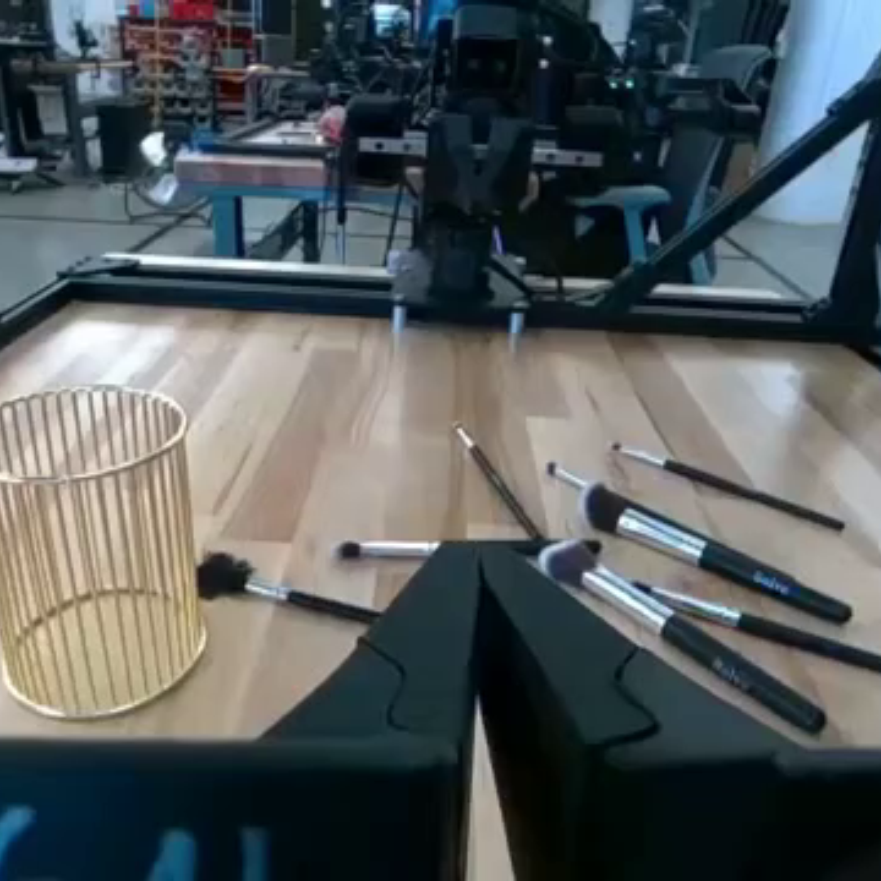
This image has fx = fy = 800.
If I tell a helper to swap the dark-handled brush at (226,576) with the black handle at (683,635), in which direction would they carry the black handle at (683,635) across the image, right or left?
=> Left
In a horizontally flipped copy of this photo, which side would the black handle at (683,635) be on compared with the dark-handled brush at (226,576), right or left?
=> Left
